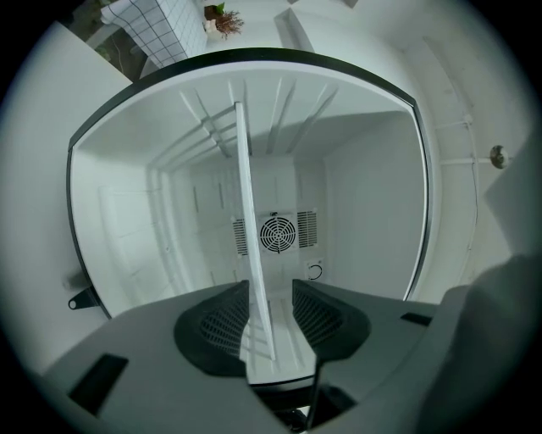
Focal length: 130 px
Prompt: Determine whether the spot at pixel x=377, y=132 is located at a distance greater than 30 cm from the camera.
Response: no

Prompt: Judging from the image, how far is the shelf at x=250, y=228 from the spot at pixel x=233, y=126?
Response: about 12.3 cm

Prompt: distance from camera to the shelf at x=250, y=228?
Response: about 11.3 cm

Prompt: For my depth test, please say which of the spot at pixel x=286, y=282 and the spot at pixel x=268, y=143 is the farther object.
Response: the spot at pixel x=286, y=282

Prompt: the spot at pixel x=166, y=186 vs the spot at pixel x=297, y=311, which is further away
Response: the spot at pixel x=166, y=186

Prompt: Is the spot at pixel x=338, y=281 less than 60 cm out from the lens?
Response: yes

